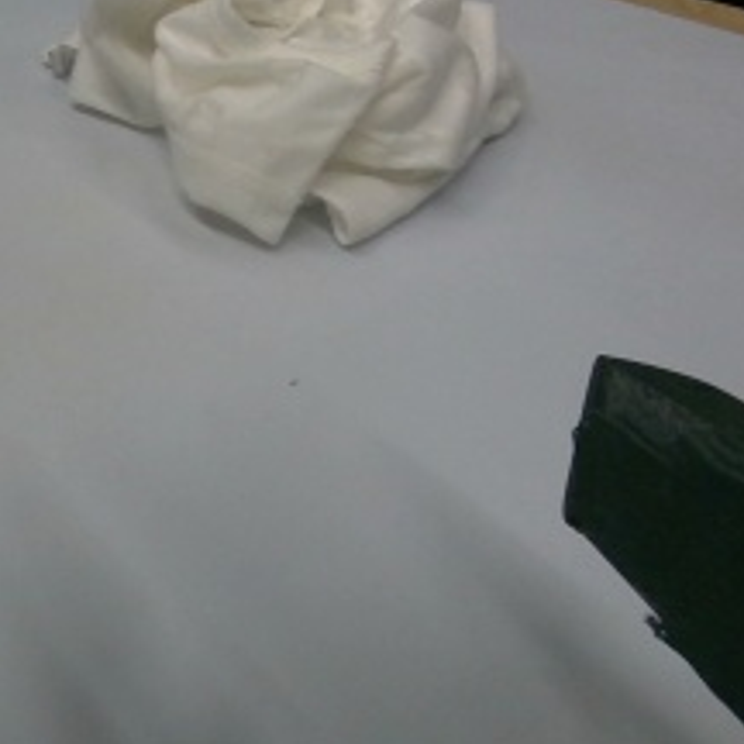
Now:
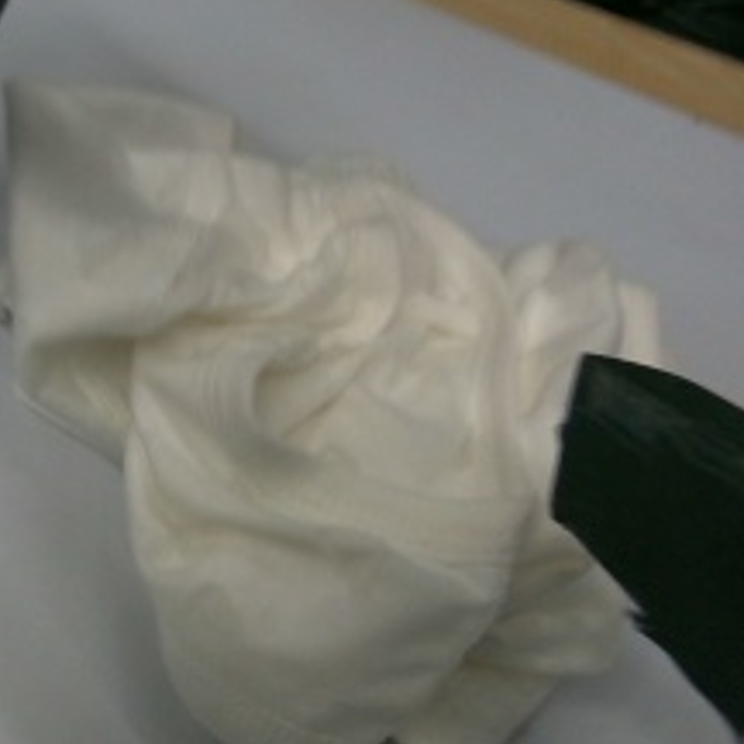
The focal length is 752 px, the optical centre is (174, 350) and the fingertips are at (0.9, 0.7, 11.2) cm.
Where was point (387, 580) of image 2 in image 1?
[308, 79]
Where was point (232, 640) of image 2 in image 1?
[217, 121]
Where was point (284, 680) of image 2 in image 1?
[247, 136]
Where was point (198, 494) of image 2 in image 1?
[196, 61]
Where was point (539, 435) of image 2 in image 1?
[403, 29]
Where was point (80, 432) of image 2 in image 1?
[117, 109]
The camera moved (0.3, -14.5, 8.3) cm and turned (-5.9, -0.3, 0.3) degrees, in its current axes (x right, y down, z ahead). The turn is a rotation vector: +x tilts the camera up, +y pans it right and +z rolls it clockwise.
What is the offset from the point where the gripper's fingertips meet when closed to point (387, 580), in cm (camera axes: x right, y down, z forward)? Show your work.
In image 1: (308, 79)
Lens distortion: small
Corrected for the turn = (308, 79) rotated by (5.9, 0.3, -0.3) degrees = (316, -13)
Parallax in y = -13 − 580 = -593 px
Pixels from centre = -13 − 350 = -363 px
Depth = (focal length × move down − pixels from centre × move ahead) ÷ parallax = (752 × (-14.5) − (-363) × 8.3) ÷ (-593) = (-10904 − (-3012.9)) ÷ (-593) = -7891.1 ÷ (-593) = 13.3 cm
Right of the camera = (x − centre x) × depth ÷ focal length = (387 − 174) × 13.3 ÷ 752 = 3.8 cm
Down from the camera = (y − centre y) × depth ÷ focal length = (580 − 350) × 13.3 ÷ 752 = 4.1 cm
From the fingertips = (right, down, depth) − fingertips = (3.8, 4.1, 13.3) − (0.9, 0.7, 11.2) = (2.9, 3.4, 2.1) cm
Would the fingertips close on that exact spot? no
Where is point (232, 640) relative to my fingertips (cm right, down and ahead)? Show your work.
In image 1: (217, 121)
Lens distortion: small
Corrected for the turn = (217, 121) rotated by (5.9, 0.3, -0.3) degrees = (221, 33)
Parallax in y = 33 − 640 = -607 px
Pixels from centre = 33 − 350 = -317 px
Depth = (focal length × move down − pixels from centre × move ahead) ÷ parallax = (752 × (-14.5) − (-317) × 8.3) ÷ (-607) = (-10904 − (-2631.1)) ÷ (-607) = -8272.9 ÷ (-607) = 13.6 cm
Right of the camera = (x − centre x) × depth ÷ focal length = (232 − 174) × 13.6 ÷ 752 = 1.0 cm
Down from the camera = (y − centre y) × depth ÷ focal length = (640 − 350) × 13.6 ÷ 752 = 5.2 cm
From the fingertips = (right, down, depth) − fingertips = (1.0, 5.2, 13.6) − (0.9, 0.7, 11.2) = (0.1, 4.5, 2.4) cm
Would the fingertips close on that exact spot? no
